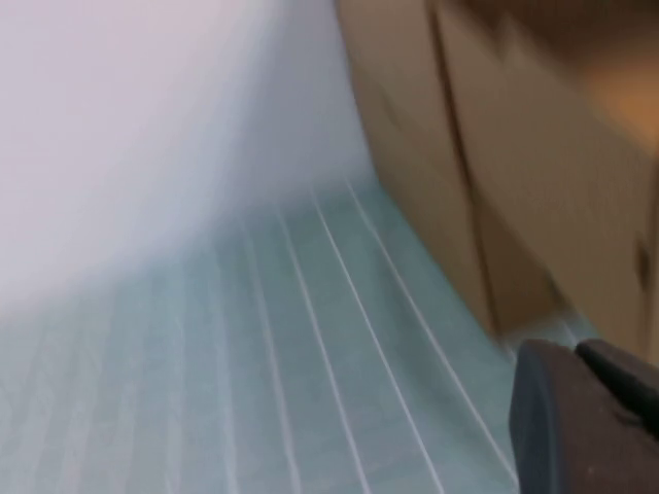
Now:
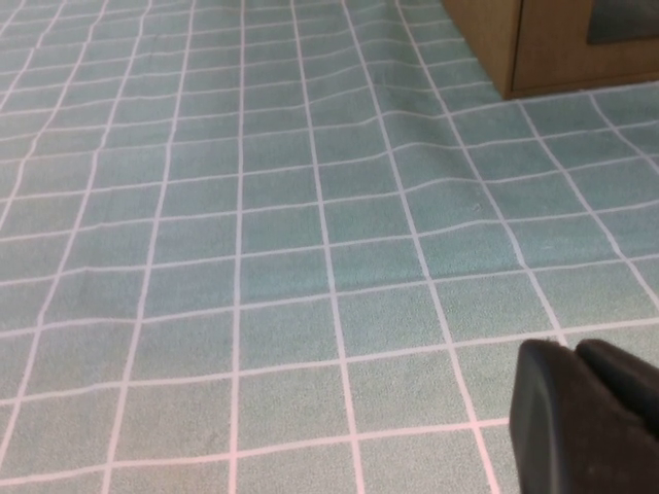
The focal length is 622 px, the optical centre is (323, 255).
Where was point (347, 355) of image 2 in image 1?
out of view
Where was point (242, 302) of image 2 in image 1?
out of view
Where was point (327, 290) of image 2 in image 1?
out of view
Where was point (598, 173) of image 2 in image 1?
hidden
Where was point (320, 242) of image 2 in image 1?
out of view
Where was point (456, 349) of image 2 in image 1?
out of view
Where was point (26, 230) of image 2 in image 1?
out of view
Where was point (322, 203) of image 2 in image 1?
out of view
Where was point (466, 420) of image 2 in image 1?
out of view
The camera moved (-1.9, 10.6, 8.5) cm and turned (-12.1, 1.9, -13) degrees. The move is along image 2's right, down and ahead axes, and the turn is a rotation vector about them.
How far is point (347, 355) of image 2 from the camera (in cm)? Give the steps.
Same point in image 1: out of view, so can't triangulate
Depth by eye ≈ 27.3 cm
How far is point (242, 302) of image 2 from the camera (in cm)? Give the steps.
Same point in image 1: out of view, so can't triangulate
Depth by eye ≈ 30.1 cm
